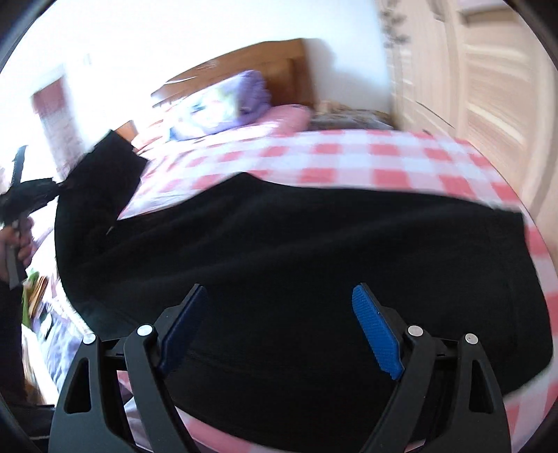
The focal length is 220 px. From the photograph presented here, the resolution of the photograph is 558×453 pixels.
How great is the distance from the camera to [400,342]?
0.207 feet

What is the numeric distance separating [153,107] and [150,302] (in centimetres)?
257.1

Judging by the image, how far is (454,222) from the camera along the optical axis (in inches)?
6.14

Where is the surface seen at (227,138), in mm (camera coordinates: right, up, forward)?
(-281, 494, 1049)

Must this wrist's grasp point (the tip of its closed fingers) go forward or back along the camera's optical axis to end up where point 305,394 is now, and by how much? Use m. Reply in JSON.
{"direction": "back", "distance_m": 0.028}

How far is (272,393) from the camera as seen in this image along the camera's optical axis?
107 millimetres

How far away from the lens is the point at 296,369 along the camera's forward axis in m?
0.12

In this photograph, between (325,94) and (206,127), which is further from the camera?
(325,94)

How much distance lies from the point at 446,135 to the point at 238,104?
1.08 m

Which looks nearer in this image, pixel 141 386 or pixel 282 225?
pixel 141 386

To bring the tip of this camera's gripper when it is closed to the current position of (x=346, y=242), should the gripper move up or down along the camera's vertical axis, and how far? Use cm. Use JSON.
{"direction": "up", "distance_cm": 2.7}

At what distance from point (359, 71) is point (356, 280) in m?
1.77

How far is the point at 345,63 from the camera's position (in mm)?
1236

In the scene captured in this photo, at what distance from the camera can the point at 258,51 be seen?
1.26 meters

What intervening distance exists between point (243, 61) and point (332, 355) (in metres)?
1.94

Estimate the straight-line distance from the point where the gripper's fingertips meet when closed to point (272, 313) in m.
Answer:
0.04

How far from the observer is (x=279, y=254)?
192 mm

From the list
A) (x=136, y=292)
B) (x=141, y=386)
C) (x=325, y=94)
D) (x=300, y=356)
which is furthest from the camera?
(x=325, y=94)

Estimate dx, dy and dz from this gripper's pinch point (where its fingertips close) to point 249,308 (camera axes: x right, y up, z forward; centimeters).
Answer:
(-2.6, -2.7, 3.6)

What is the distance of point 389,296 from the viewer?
132 millimetres

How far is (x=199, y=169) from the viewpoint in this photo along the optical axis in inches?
18.37

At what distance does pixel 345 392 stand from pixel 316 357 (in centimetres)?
3.1

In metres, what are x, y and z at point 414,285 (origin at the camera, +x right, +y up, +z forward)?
(0.096, -0.039, 0.129)

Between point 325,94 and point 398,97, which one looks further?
point 325,94

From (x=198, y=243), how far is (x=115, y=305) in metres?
0.14

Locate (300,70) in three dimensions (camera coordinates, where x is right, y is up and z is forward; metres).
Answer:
(0.149, 1.232, 1.310)

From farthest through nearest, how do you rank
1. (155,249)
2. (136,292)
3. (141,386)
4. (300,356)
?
(155,249), (136,292), (300,356), (141,386)
